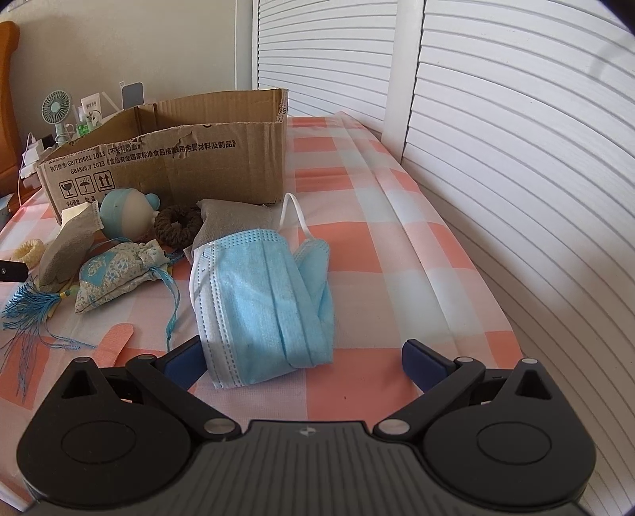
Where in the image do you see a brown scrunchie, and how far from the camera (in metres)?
(178,224), 0.215 metres

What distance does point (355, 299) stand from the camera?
0.176 metres

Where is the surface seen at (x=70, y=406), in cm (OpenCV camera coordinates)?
(-5.9, 3.3, 5.0)

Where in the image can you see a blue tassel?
[27,308]

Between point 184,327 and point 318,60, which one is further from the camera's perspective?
point 318,60

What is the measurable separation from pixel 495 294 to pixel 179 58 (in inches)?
43.79

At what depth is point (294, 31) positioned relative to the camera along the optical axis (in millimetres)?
580

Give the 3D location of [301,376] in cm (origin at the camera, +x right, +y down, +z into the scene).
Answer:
(-0.3, 5.1, 13.9)

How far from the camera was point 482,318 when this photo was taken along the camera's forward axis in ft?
0.540

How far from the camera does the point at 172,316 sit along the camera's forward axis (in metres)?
0.164

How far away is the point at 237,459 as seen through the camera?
0.046 metres

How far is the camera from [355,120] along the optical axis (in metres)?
0.494

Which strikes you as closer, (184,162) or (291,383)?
(291,383)

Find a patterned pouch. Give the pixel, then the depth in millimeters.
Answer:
[118, 273], 165 millimeters

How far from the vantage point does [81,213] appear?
185 millimetres

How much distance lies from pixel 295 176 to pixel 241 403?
23.9 centimetres

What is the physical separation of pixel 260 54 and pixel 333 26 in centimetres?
46.3

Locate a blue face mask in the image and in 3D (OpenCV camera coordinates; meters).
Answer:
(264,294), at (-0.020, 0.010, 0.141)

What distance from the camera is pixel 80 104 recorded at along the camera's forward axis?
0.653 m

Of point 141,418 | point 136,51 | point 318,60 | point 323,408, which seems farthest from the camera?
point 136,51
